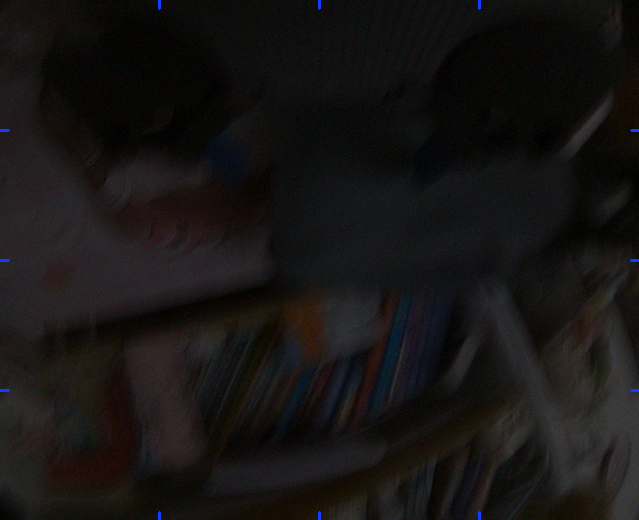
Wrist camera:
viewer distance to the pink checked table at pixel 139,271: 26.0 centimetres.
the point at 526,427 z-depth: 37.4 centimetres.
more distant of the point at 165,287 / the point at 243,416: The point at 243,416.
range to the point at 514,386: 42.2 centimetres.
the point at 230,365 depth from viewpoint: 39.9 centimetres.
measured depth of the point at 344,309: 43.0 centimetres.
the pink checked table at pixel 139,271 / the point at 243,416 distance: 25.6 centimetres.
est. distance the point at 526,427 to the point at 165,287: 60.5 centimetres.
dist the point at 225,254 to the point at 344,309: 19.9 centimetres.
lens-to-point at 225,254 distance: 30.3 centimetres.
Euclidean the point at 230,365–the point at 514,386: 48.1 centimetres.
